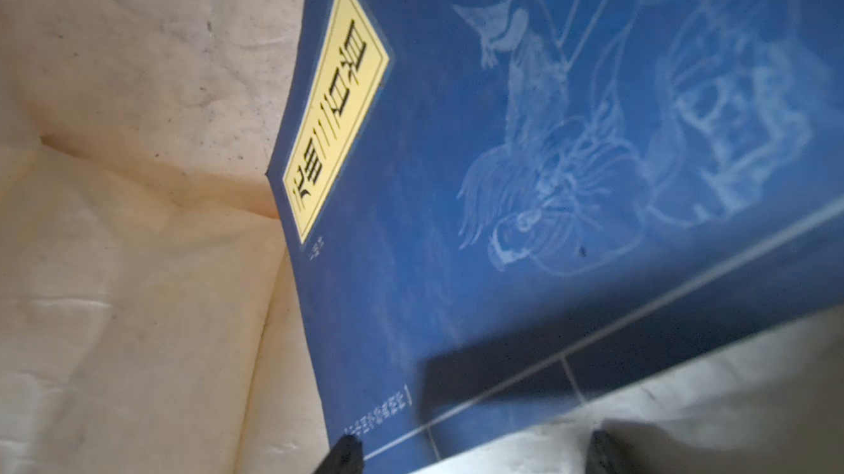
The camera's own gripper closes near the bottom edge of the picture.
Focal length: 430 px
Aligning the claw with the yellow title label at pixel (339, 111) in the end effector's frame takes 0.04 meters left and 0.06 meters up.
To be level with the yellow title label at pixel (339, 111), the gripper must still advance 0.06 meters.
